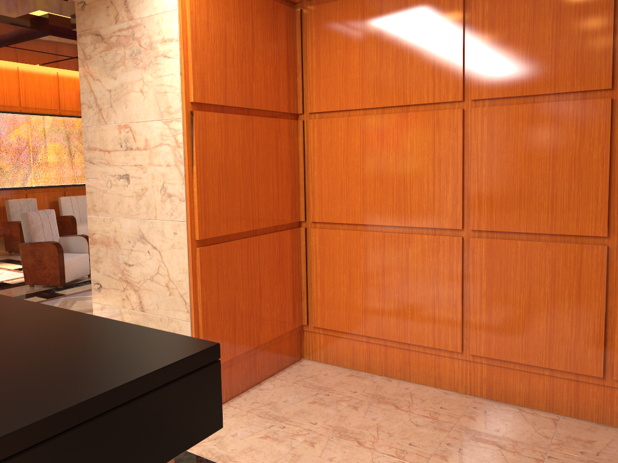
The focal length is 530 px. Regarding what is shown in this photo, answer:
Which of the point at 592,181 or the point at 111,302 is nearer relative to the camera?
the point at 592,181

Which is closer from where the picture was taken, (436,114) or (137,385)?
(137,385)

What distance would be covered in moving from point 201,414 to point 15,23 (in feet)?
24.4

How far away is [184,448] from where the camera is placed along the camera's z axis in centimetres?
107

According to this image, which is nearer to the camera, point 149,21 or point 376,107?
point 149,21

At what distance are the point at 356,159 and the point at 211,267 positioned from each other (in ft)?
4.13

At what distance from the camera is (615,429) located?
3.00 meters

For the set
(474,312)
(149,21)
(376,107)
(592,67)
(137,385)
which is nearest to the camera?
(137,385)

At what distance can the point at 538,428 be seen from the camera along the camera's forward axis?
303 centimetres

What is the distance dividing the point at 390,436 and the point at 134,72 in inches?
102

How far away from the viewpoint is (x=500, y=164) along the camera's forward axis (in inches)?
126

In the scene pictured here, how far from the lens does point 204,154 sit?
3151 millimetres

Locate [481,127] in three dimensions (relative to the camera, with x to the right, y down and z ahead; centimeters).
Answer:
(105, -50, 324)

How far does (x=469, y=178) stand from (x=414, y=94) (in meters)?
0.65

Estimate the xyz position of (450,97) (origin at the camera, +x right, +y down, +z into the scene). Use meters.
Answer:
(0.88, -0.70, 3.33)

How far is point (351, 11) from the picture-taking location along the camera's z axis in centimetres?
365

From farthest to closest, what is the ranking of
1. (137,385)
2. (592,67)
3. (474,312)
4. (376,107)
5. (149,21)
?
1. (376,107)
2. (474,312)
3. (149,21)
4. (592,67)
5. (137,385)

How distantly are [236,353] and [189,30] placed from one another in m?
2.00

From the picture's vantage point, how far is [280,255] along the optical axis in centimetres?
383

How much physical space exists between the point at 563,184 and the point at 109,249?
283cm

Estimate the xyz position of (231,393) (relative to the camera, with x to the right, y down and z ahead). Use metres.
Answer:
(-0.50, 1.20, 3.48)

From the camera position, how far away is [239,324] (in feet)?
11.4

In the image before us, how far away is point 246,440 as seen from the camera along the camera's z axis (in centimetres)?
297
